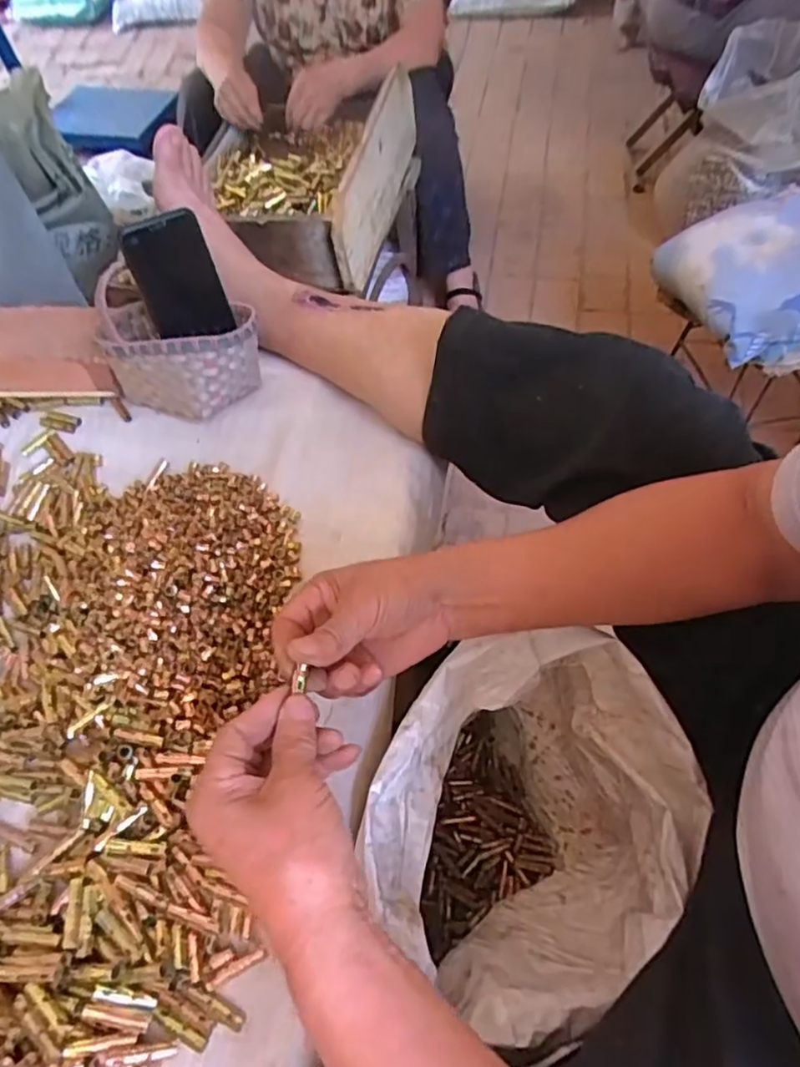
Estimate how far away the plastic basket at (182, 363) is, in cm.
61.3
